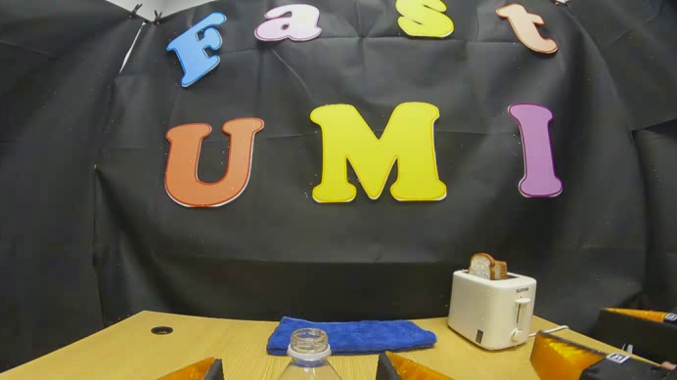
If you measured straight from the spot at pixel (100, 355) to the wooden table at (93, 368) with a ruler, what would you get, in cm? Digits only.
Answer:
6.1
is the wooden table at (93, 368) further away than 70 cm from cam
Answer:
nope
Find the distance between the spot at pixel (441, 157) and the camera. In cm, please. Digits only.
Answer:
76.0
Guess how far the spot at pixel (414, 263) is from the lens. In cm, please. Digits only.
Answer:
70.1
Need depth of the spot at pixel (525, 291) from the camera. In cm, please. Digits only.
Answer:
47.7
